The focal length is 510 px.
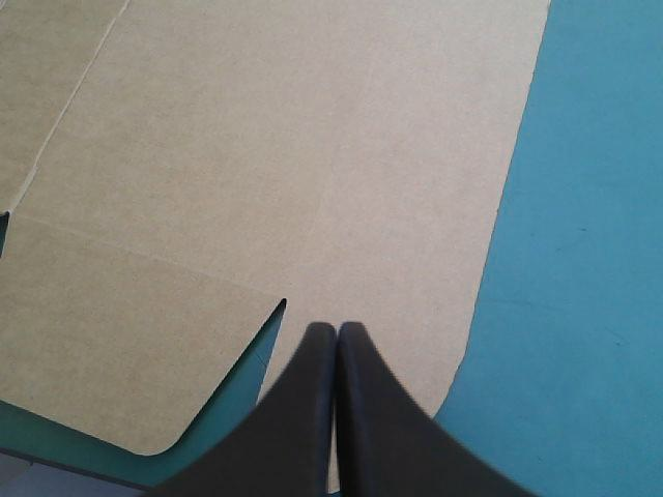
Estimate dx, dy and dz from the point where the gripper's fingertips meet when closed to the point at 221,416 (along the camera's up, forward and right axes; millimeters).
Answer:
(-71, 154, -60)

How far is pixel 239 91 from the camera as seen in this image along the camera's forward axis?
1.116 feet

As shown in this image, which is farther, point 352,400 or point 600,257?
point 600,257

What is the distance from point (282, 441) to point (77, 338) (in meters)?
0.26

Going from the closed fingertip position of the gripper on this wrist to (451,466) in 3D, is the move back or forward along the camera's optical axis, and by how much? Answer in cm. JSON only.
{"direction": "back", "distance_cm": 5.6}

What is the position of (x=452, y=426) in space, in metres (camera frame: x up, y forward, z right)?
(-0.104, 0.266, 0.063)

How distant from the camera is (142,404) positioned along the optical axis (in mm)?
279

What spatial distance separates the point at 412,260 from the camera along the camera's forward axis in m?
0.29

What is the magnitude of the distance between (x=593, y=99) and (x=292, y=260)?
21.0cm

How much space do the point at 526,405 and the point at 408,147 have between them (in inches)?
6.29

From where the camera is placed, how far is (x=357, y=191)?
1.023ft

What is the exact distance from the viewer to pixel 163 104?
0.34 metres

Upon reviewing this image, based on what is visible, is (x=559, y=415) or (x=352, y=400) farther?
(x=559, y=415)

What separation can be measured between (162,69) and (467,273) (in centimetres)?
24.1

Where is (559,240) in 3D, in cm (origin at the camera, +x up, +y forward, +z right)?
(-0.9, 29.4, 13.1)

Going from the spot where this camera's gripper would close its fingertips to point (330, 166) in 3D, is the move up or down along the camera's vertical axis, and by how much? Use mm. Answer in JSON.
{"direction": "up", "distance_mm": 69}

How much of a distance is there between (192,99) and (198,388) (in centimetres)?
18.4

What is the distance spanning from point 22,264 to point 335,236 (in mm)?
189

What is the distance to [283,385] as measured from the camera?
8.9cm

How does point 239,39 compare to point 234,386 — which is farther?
point 239,39

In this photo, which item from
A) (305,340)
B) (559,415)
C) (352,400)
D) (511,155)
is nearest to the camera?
(352,400)

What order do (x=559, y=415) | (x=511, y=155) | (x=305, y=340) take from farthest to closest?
(x=511, y=155), (x=559, y=415), (x=305, y=340)

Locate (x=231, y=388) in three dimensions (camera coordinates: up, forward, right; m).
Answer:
(-0.090, 0.280, -0.054)

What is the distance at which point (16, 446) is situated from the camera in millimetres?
278

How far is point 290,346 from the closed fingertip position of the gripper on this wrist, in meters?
0.17

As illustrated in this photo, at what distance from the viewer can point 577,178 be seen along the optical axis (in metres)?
0.30

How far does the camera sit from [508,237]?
0.973 ft
